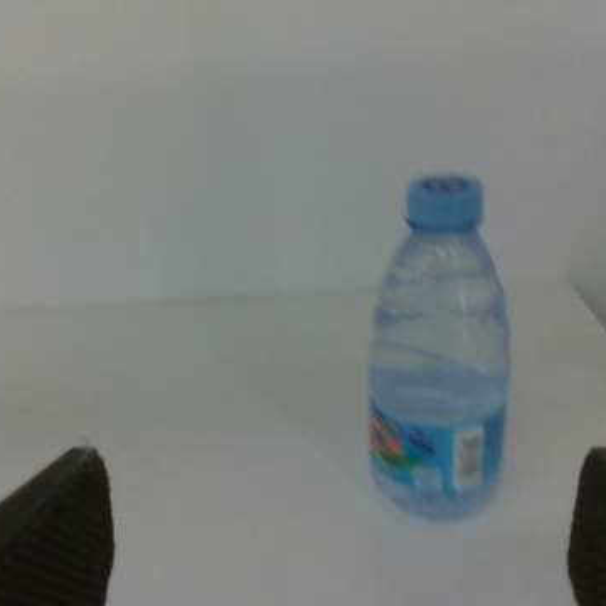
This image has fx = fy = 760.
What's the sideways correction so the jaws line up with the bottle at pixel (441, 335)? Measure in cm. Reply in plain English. The off-center distance of the bottle at pixel (441, 335) from the gripper centerline is 5.4 cm right.
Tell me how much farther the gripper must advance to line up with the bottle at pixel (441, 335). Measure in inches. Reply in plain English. The forward offset of the bottle at pixel (441, 335) from the gripper's fingertips along the tool axis is 7.9 in.
